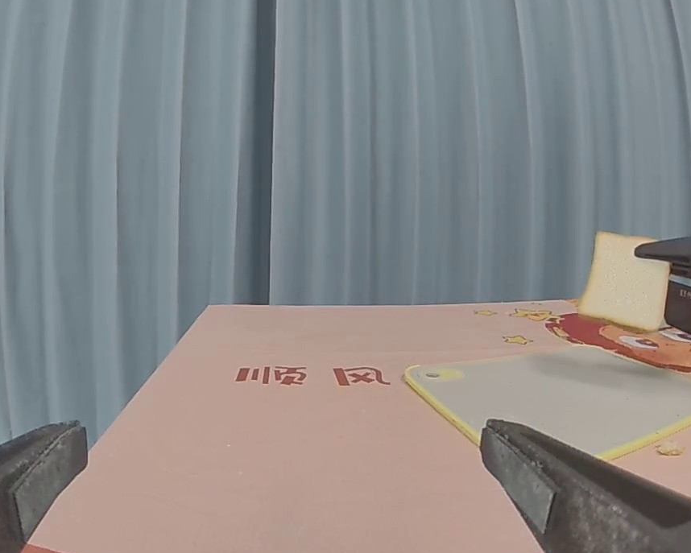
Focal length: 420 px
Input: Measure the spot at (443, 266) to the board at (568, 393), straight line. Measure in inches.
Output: 36.6 inches
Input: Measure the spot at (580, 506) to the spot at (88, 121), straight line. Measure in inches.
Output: 54.1 inches
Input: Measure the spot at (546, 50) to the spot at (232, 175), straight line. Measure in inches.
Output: 43.5 inches
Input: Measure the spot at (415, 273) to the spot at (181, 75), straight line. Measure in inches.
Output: 35.2 inches
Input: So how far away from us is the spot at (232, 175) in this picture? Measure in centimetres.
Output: 110.3 centimetres
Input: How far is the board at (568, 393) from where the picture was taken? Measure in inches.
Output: 14.1 inches
